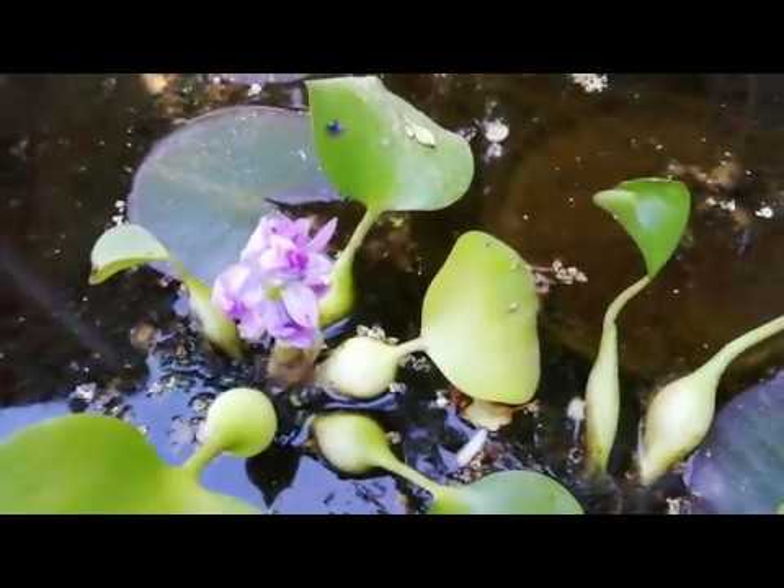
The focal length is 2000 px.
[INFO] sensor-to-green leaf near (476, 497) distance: 699 millimetres
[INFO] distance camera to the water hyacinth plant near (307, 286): 686 millimetres
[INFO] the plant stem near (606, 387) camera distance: 726 millimetres
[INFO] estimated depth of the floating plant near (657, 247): 732 millimetres
